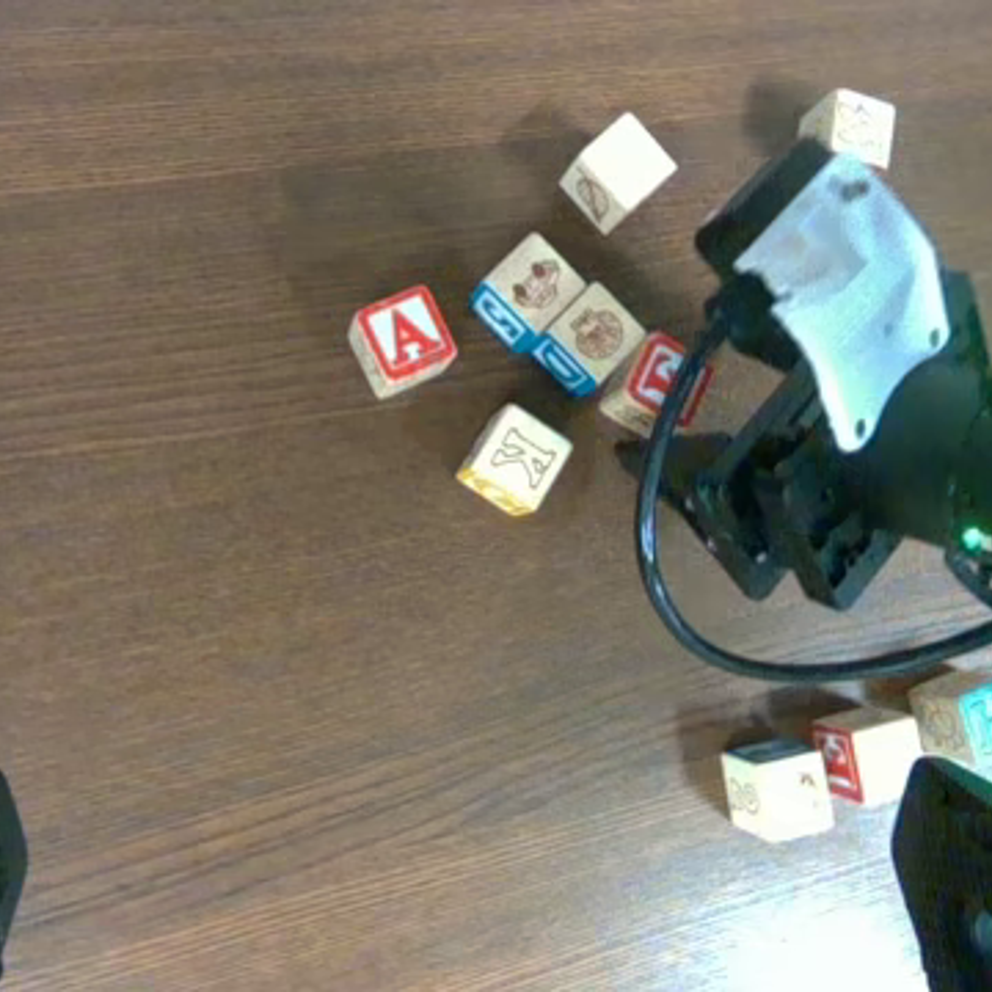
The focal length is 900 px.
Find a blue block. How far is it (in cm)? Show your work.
Pixel: (508, 326)
Edge pixels: (475, 294), (533, 349)
Size in the image = √((533 − 475)² + (349 − 294)²) = 80 px
Actual size ≈ 3.2 cm
Distance from the camera = focal length × actual size / size in the image = 900 × 3.2 / 80 = 36.0 cm
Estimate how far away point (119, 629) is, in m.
0.334
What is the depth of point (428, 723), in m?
0.355
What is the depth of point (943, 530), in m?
0.261
